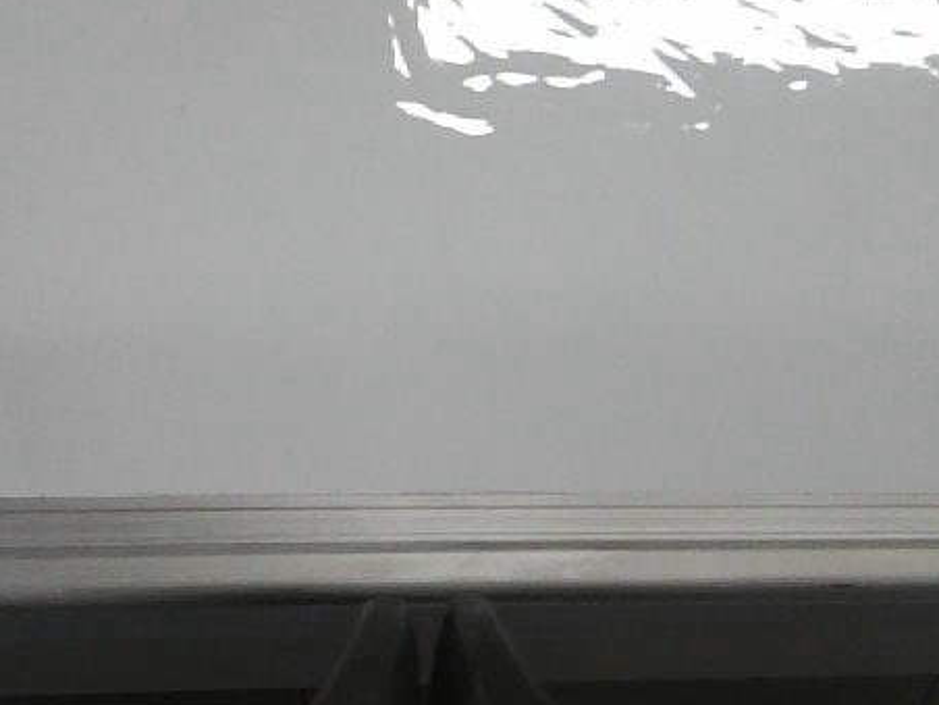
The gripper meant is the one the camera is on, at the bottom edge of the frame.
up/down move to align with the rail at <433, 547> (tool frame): down: 0.027 m
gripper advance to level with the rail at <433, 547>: 0.076 m
